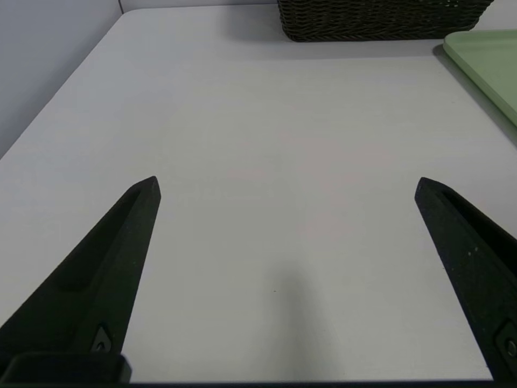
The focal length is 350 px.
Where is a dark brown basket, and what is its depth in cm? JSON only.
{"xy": [318, 20], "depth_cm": 41.6}
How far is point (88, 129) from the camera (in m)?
0.320
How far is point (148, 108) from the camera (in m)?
0.340
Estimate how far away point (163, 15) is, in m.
0.538
